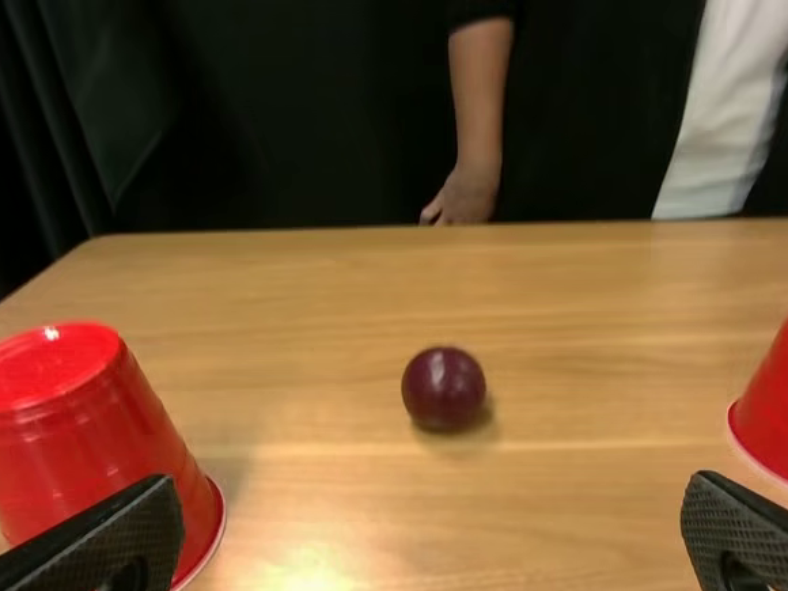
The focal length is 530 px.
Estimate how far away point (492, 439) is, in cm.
32.6
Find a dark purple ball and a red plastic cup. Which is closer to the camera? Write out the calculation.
Dark purple ball: pixel (442, 381), depth ≈ 31.5 cm
Red plastic cup: pixel (79, 427), depth ≈ 20.4 cm
Compare the depths: 20.4 < 31.5
Closer to the camera: red plastic cup
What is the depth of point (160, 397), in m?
0.367
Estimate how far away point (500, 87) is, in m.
0.637
